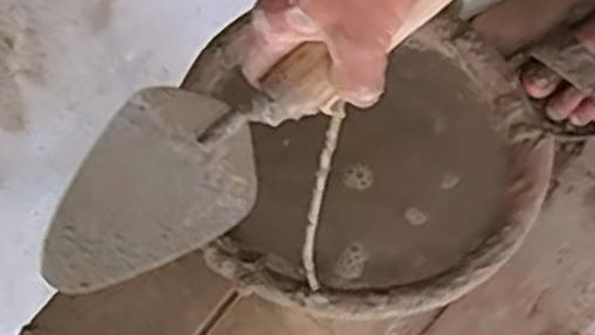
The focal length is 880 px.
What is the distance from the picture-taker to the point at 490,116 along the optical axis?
638mm

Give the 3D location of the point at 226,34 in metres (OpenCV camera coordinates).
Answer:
(-0.053, -0.100, 0.652)

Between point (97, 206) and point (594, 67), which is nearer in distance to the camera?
point (97, 206)

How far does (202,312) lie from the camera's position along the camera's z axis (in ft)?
2.469

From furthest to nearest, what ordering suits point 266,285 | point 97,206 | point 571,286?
point 571,286
point 266,285
point 97,206

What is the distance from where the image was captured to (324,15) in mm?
404

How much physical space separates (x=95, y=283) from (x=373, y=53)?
0.672 ft

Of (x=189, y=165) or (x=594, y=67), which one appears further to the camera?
(x=594, y=67)

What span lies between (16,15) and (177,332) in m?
0.443

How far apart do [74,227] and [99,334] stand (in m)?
0.293

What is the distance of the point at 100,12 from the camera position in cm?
113.7

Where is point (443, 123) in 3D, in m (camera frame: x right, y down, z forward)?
(0.108, -0.033, 0.649)

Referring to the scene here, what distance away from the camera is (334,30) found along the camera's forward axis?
0.406 metres

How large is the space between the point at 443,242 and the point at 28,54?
2.096 ft

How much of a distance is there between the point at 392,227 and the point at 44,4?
582 mm

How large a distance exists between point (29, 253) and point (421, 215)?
0.991m

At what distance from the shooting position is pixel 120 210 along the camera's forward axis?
48.8 cm

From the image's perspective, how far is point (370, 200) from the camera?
625mm

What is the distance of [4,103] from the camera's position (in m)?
1.076

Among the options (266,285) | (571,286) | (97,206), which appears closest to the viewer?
(97,206)

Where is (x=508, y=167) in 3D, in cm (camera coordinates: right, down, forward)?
(14.9, 0.0, 62.9)

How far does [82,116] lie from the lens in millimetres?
1265
